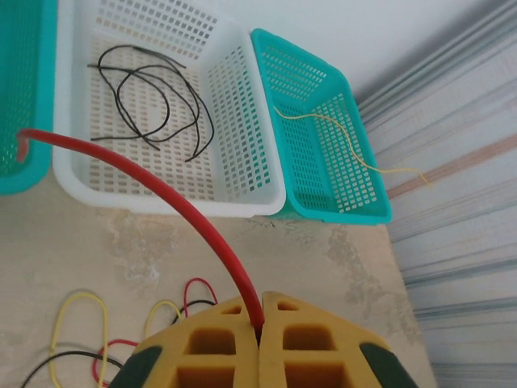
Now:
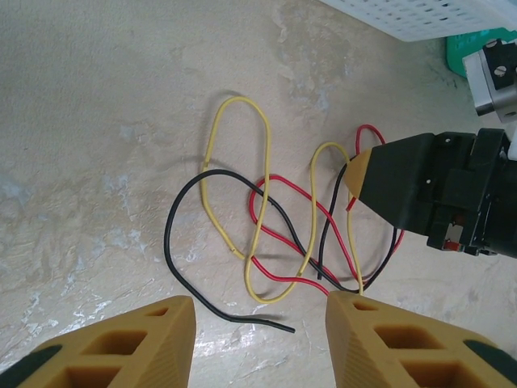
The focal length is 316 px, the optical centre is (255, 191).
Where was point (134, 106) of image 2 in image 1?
out of view
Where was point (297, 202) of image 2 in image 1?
hidden
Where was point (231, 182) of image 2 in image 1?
[76, 357]
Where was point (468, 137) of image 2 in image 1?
moved
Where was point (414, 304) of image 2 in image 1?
out of view
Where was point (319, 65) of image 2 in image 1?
[148, 249]
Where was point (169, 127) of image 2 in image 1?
[22, 330]
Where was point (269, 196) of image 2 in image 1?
[108, 358]
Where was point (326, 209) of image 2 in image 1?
hidden
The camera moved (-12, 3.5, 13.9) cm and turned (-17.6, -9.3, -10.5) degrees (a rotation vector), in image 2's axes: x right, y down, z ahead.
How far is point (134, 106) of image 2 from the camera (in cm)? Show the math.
Match in image 1: out of view, so can't triangulate
Depth by eye ~ 18.7 cm
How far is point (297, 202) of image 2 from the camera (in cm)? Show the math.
Match in image 1: hidden, so can't triangulate
Depth by eye ~ 24.6 cm
